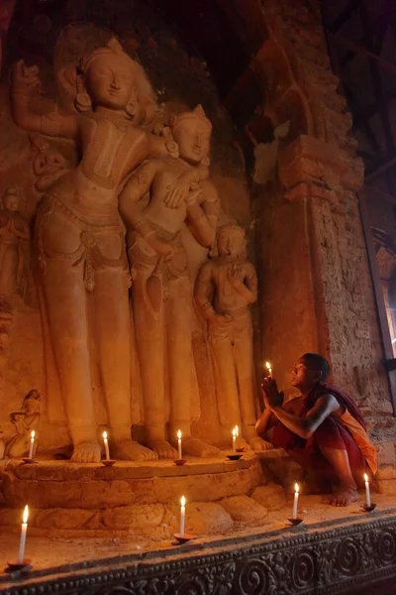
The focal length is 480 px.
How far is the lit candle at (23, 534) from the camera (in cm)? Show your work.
Edges: (26, 504), (20, 564)
Physical size ≈ 26.2 cm
Apparent size = √((26 - 20)² + (564 - 504)²) = 60 px
Distance = focal length · physical size / apparent size = 480 · 26.2 / 60 = 209.6 cm
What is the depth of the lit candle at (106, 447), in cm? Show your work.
Edges: (104, 430), (108, 461)
Physical size ≈ 20.7 cm
Apparent size = √((108 - 104)² + (461 - 430)²) = 31 px
Distance = focal length · physical size / apparent size = 480 · 20.7 / 31 = 320.5 cm
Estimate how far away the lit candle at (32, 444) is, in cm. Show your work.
Edges: (33, 429), (30, 459)
Physical size ≈ 20.2 cm
Apparent size = √((33 - 30)² + (459 - 429)²) = 30 px
Distance = focal length · physical size / apparent size = 480 · 20.2 / 30 = 323.2 cm
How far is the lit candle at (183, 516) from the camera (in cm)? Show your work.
Edges: (183, 495), (182, 536)
Physical size ≈ 20.6 cm
Apparent size = √((183 - 182)² + (536 - 495)²) = 41 px
Distance = focal length · physical size / apparent size = 480 · 20.6 / 41 = 241.2 cm
